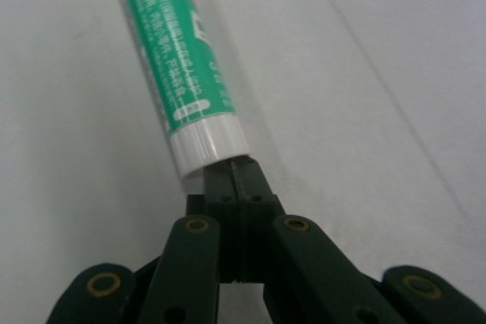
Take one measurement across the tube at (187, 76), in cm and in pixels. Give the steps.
True size ≈ 2.7 cm
Edges: (151, 90), (217, 66)
Size in pixels = √((217 - 151)² + (90 - 66)²) = 70 px
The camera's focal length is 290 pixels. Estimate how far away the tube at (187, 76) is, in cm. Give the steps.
Distance from the camera = focal length · true size / size in pixels = 290 · 2.7 / 70 = 11.2 cm
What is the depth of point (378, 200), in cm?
10.3
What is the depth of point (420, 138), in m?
0.10
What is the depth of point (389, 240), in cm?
10.1
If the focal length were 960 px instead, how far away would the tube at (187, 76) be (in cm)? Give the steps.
Distance from the camera = focal length · true size / size in pixels = 960 · 2.7 / 70 = 37.0 cm
